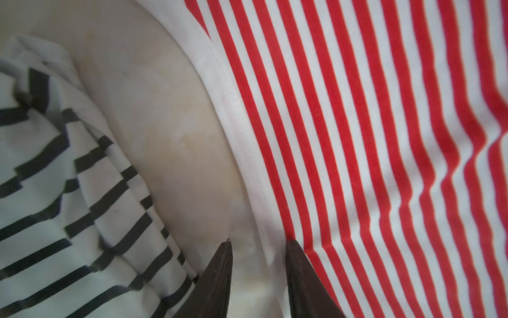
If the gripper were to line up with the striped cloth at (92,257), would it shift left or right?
left
